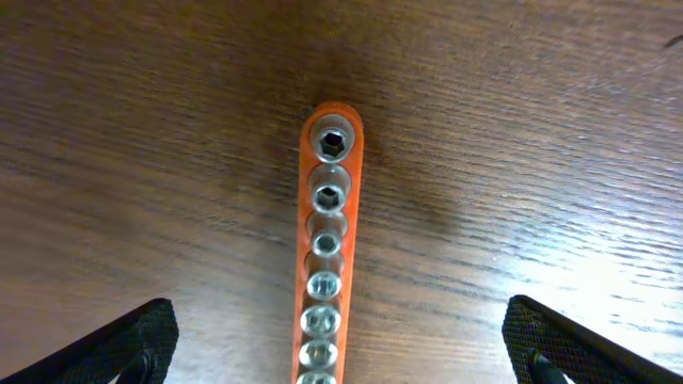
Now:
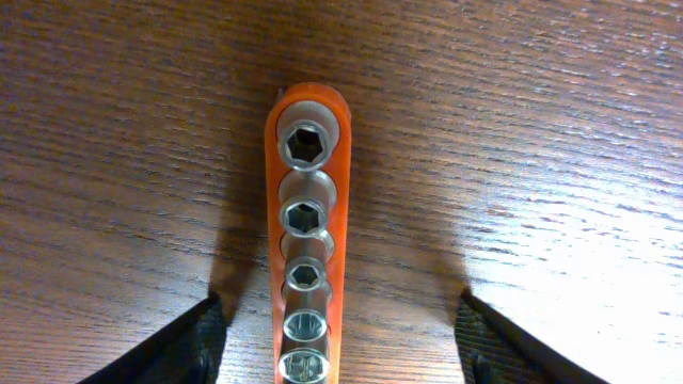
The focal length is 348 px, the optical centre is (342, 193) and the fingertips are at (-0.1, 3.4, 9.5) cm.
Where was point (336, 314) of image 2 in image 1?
[346, 281]
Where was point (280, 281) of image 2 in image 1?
[302, 252]
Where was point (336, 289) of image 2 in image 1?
[348, 260]
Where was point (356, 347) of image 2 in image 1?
[361, 319]
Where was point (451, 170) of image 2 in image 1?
[439, 170]
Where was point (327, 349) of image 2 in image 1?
[339, 307]
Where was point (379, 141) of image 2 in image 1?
[383, 146]
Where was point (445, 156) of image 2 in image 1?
[434, 159]
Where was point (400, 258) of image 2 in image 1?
[399, 242]
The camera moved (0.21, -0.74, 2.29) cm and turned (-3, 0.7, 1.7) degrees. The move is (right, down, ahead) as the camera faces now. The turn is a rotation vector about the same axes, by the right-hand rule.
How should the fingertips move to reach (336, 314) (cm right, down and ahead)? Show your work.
In image 1: (346, 281)
Lens distortion: small
Without the rotation = (346, 281) rotated by (3, -0.7, -1.7) degrees = (344, 262)
Disparity in y = 262 - 314 = -52 px
Pixels from centre = 262 - 193 = 69 px
Depth = (focal length * move down - pixels from centre * move ahead) / disparity = (348 * (-0.74) - 69 * 2.29) / (-52) = (-257.52 - 158.01) / (-52) = -415.53 / (-52) = 8.0 cm
Right of the camera = (x - centre x) * depth / focal length = (336 - 342) * 8.0 / 348 = -0.1 cm
Down from the camera = (y - centre y) * depth / focal length = (314 - 193) * 8.0 / 348 = 2.8 cm
Offset = (right, down, depth) - fingertips = (-0.1, 2.8, 8.0) - (-0.1, 3.4, 9.5) = (0.0, -0.6, -1.5) cm
Would the fingertips close on that exact spot? maybe
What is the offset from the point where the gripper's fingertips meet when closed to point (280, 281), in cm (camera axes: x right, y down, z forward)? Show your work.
In image 1: (302, 252)
Lens distortion: small
Without the rotation = (302, 252) rotated by (3, -0.7, -1.7) degrees = (299, 235)
Disparity in y = 235 - 281 = -46 px
Pixels from centre = 235 - 193 = 42 px
Depth = (focal length * move down - pixels from centre * move ahead) / disparity = (348 * (-0.74) - 42 * 2.29) / (-46) = (-257.52 - 96.18) / (-46) = -353.7 / (-46) = 7.7 cm
Right of the camera = (x - centre x) * depth / focal length = (280 - 342) * 7.7 / 348 = -1.4 cm
Down from the camera = (y - centre y) * depth / focal length = (281 - 193) * 7.7 / 348 = 1.9 cm
Offset = (right, down, depth) - fingertips = (-1.4, 1.9, 7.7) - (-0.1, 3.4, 9.5) = (-1.3, -1.5, -1.8) cm
Would the fingertips close on that exact spot? no
